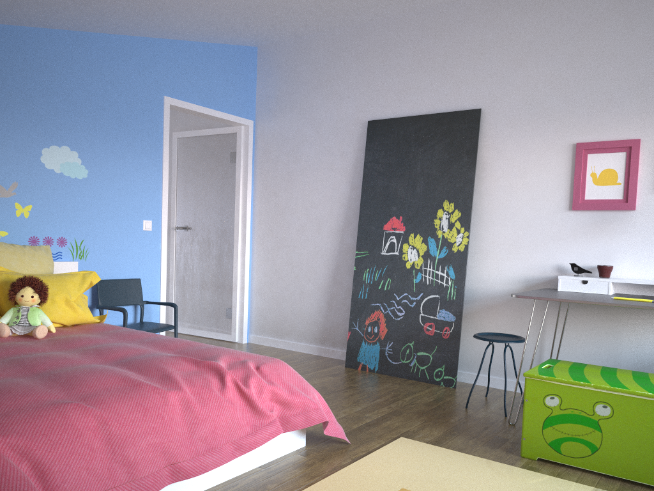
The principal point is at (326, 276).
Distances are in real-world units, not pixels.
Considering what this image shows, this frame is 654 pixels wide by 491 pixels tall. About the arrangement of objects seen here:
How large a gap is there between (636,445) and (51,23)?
4.08 m

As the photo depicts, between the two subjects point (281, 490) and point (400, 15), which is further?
point (400, 15)

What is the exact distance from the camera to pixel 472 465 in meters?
2.62

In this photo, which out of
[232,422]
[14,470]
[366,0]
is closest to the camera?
[14,470]

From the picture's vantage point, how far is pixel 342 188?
191 inches

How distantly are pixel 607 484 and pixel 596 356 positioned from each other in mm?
1392

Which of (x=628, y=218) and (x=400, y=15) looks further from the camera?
(x=400, y=15)

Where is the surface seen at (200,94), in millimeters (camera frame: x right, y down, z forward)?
(-1084, -1553, 4837)

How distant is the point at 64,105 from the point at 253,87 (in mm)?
1936

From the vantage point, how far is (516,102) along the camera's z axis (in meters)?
3.96

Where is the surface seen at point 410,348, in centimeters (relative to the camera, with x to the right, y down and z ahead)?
(63, 54, 427)

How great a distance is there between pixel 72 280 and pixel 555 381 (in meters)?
2.71

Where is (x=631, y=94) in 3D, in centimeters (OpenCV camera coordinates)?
(191, -114, 355)

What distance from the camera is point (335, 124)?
4863 mm

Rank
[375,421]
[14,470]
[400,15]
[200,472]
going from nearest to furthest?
[14,470]
[200,472]
[375,421]
[400,15]

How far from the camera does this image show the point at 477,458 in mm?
2713

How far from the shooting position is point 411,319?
169 inches

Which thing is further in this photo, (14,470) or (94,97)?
(94,97)

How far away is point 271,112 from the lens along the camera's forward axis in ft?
17.3

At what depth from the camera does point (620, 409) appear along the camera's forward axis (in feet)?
8.19

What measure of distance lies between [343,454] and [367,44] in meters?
3.38

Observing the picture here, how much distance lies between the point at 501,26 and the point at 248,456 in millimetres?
3378

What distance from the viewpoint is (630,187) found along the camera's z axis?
140 inches
